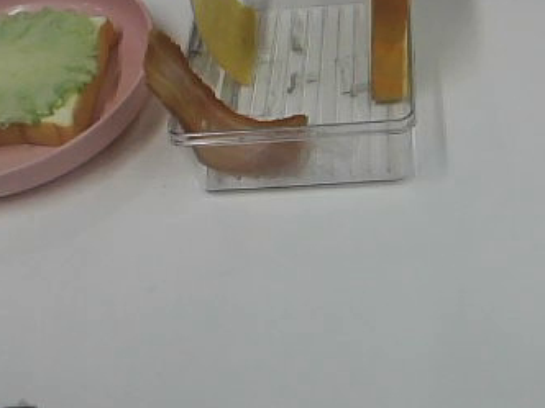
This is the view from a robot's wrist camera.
As seen in the photo, which lies farther from the camera: the spot at pixel 544,115 or the spot at pixel 421,351?

spot at pixel 544,115

In this photo, does the spot at pixel 320,222 lie less than 300 mm from the point the shot was taken from?

No.

Compare the spot at pixel 447,333 with the spot at pixel 64,20: which one is closer to the camera?

spot at pixel 447,333

